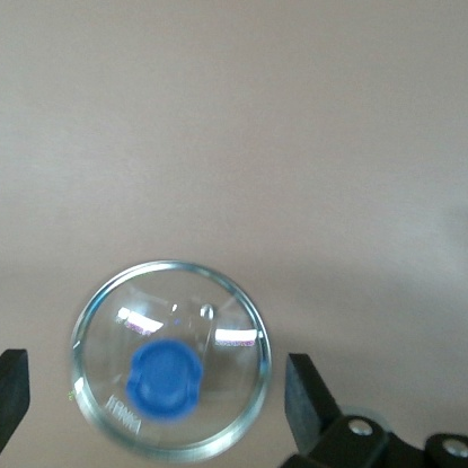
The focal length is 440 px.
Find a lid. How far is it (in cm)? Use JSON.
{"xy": [170, 360], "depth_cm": 32.9}
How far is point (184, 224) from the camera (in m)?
0.386
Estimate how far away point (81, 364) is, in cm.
38.6
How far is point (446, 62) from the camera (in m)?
0.381
